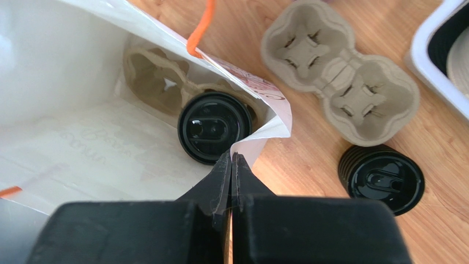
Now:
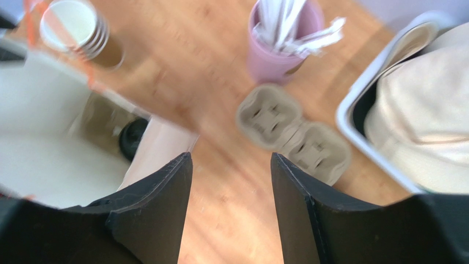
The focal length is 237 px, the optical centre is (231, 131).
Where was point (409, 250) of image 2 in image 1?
on the gripper
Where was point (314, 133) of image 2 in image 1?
[367, 72]
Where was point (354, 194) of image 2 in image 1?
[409, 151]
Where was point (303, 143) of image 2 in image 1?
[350, 85]
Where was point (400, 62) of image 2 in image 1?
out of view
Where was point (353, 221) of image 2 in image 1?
on the gripper
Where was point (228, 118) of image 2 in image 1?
[252, 51]
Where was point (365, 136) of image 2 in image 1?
[445, 75]
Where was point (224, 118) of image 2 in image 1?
[248, 50]
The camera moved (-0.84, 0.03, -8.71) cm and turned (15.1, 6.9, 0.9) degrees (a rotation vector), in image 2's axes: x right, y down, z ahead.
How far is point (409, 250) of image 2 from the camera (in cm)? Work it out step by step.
In image 1: it moves with the camera, so can't triangulate
Depth by eye ≈ 3.7 cm
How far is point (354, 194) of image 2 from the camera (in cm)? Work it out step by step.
In image 1: (409, 151)
Lens distortion: small
Without the rotation = (409, 151) rotated by (-15.1, -6.9, -0.9) degrees = (377, 210)
Disparity in x = 377 − 354 = 23 px
Pixels from centre = 377 − 231 = 146 px
Depth = (focal length × move right − pixels from centre × move ahead) ÷ disparity = (237 × (-0.84) − 146 × (-8.71)) ÷ 23 = (-199.08 − (-1271.66)) ÷ 23 = 1072.58 ÷ 23 = 46.6 cm
